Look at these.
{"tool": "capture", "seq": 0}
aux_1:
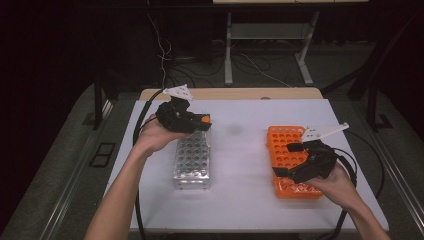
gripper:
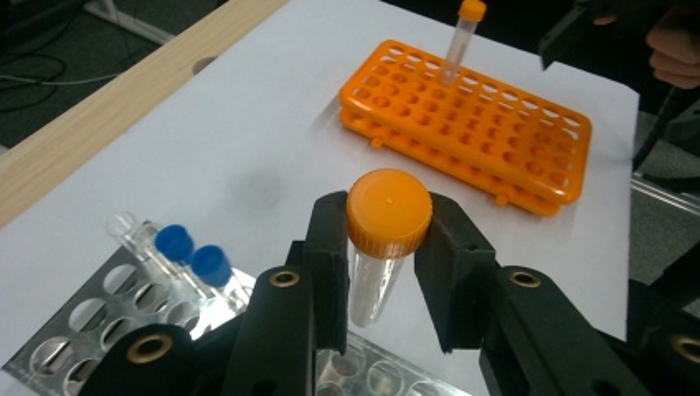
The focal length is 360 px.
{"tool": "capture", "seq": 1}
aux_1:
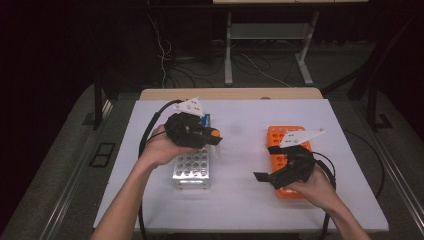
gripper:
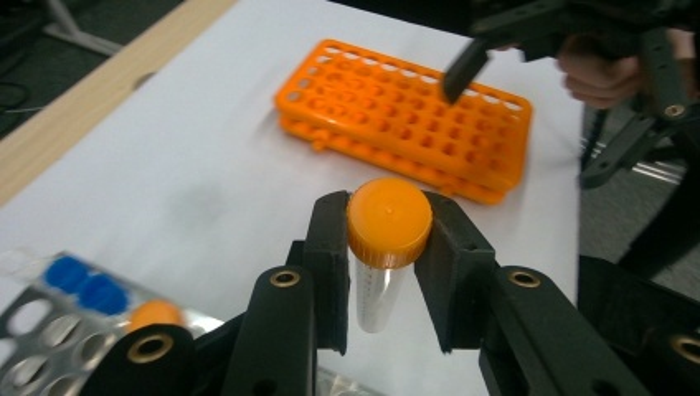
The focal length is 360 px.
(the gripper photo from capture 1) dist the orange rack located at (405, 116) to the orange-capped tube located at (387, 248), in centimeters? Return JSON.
{"estimate_cm": 28.3}
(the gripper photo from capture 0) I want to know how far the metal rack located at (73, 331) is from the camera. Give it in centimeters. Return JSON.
{"estimate_cm": 19.4}
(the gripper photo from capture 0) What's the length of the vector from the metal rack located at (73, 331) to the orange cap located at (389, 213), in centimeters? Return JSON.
{"estimate_cm": 20.3}
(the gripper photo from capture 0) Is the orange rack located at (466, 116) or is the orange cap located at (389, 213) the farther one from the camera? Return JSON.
{"estimate": "orange rack"}
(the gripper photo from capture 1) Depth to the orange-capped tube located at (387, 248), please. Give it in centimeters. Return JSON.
{"estimate_cm": 8.8}
